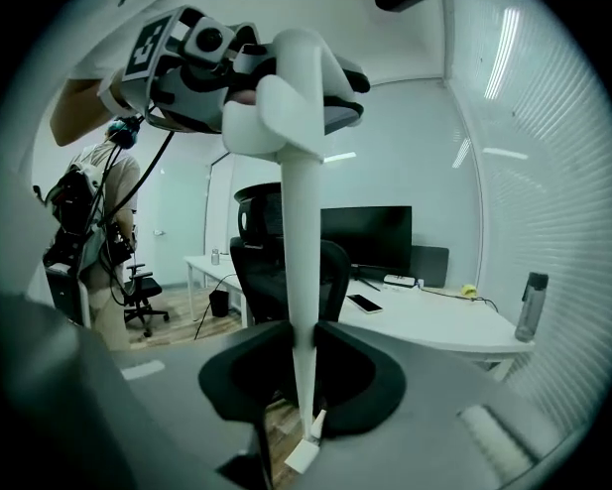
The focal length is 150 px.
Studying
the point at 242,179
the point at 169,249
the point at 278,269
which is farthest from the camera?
the point at 169,249

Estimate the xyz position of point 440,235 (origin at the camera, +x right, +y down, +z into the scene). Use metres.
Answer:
(0.804, -0.059, 0.721)

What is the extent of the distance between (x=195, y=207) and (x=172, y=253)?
0.939m

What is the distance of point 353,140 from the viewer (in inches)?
40.01

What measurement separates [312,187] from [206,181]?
3377 millimetres

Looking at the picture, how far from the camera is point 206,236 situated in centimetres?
247.3

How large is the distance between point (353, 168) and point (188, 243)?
284.7 centimetres

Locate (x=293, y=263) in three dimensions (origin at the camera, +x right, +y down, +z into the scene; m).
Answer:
(-0.008, 0.011, 0.088)

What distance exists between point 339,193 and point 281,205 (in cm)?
81.1

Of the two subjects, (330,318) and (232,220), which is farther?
(232,220)

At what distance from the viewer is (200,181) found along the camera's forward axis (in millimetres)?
2436

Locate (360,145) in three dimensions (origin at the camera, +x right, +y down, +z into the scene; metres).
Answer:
(0.415, -0.758, 0.989)

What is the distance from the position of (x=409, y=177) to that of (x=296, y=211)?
3.551 ft

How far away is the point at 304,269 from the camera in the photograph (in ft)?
0.290

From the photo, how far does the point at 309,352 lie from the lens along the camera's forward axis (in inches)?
3.91

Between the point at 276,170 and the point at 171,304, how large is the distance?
7.603ft

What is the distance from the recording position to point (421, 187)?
30.73 inches

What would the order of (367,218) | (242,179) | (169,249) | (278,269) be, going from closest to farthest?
(278,269), (367,218), (242,179), (169,249)

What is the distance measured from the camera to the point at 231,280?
0.819m

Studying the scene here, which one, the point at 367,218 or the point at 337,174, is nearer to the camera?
the point at 367,218

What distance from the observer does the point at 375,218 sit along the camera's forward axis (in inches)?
32.29

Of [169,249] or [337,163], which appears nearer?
[337,163]

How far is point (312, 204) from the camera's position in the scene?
0.082m
